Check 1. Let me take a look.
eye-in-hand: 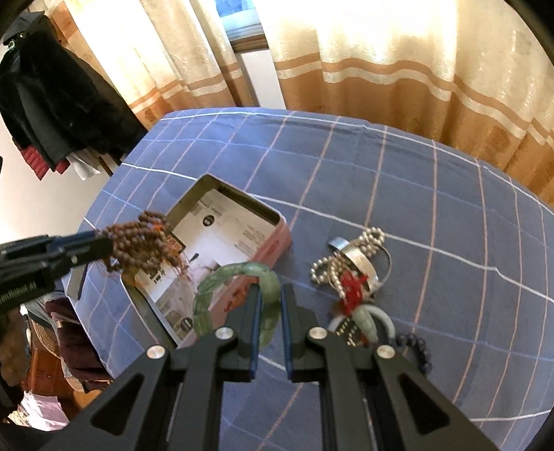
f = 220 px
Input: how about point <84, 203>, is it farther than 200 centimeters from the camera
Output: No
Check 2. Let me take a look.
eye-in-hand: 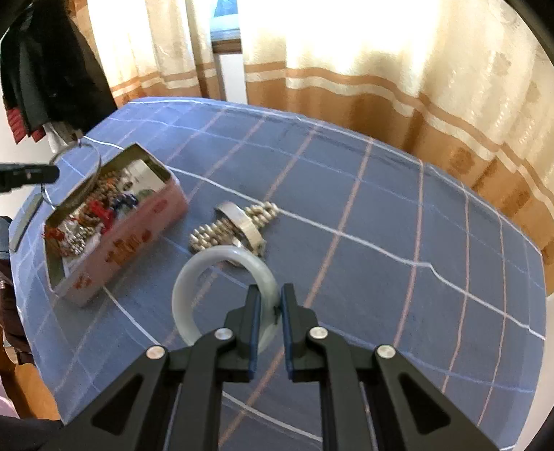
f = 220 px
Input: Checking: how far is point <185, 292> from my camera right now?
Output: I'd say 13.2 centimeters.
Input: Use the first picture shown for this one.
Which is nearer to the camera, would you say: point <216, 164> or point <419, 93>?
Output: It's point <216, 164>.
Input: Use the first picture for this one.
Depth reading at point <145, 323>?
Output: It's about 20.5 centimeters away.
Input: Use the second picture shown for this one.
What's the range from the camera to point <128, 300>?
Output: Looks like 18.1 centimeters.
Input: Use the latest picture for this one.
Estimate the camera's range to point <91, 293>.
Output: The depth is 17.6 centimeters.
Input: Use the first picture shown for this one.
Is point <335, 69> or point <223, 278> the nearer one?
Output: The closer one is point <223, 278>.
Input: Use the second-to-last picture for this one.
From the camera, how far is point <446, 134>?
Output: Approximately 51.3 centimeters.
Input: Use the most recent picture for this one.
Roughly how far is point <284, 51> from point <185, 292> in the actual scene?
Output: Somewhere around 76.0 centimeters.
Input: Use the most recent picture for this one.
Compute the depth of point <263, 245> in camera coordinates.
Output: Somewhere near 21.5 centimeters.
